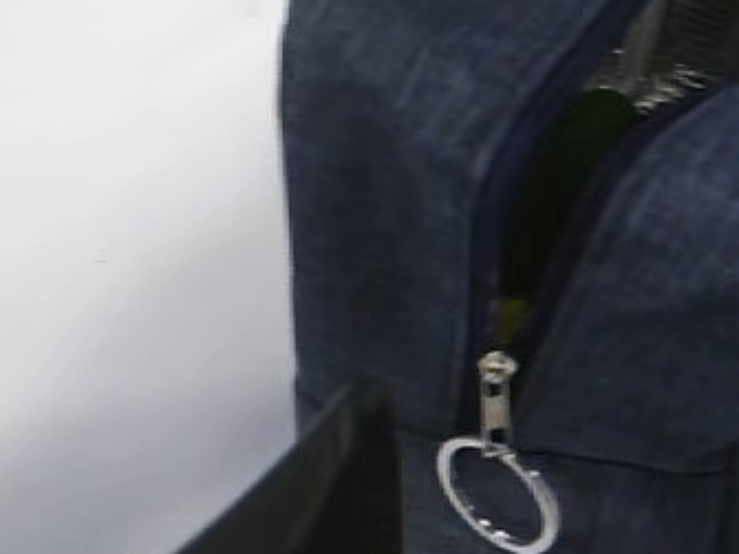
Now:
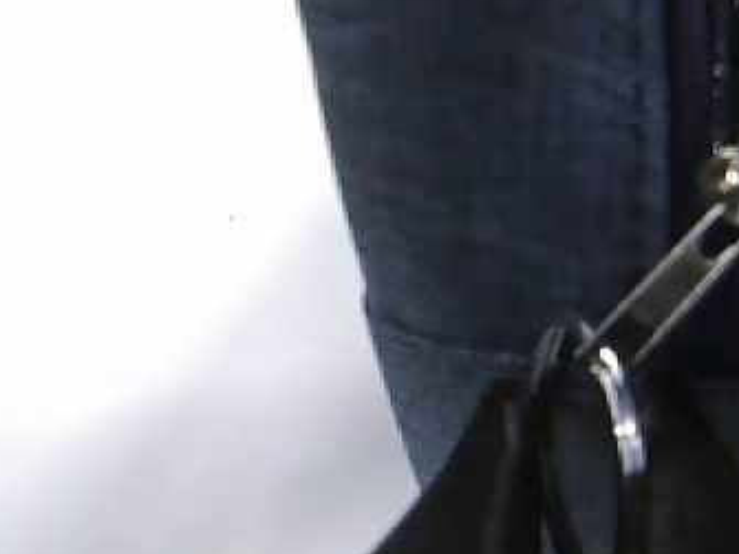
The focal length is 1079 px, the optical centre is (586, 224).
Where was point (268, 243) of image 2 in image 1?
[129, 293]
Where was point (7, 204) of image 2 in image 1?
out of view
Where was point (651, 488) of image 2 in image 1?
on the gripper
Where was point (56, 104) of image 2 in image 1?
out of view
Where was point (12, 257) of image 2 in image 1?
out of view
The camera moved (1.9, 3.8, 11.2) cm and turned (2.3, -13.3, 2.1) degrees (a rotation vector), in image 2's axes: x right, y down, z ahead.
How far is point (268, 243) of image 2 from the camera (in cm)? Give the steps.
Match in image 1: (129, 293)
Lens distortion: small
With the camera's turn undone = (129, 293) rotated by (-2.3, 13.3, -2.1) degrees = (405, 342)
Parallax in x = 405 - 268 = 137 px
Pixels from centre = 405 - 586 = -181 px
Depth = (focal length * move right - pixels from centre * move ahead) / parallax = (1079 * 1.9 - (-181) * 11.2) / 137 = (2050.1 - (-2027.2)) / 137 = 4077.3 / 137 = 29.8 cm
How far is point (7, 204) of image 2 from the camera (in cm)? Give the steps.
Match in image 1: out of view, so can't triangulate
Depth ~ 33.5 cm
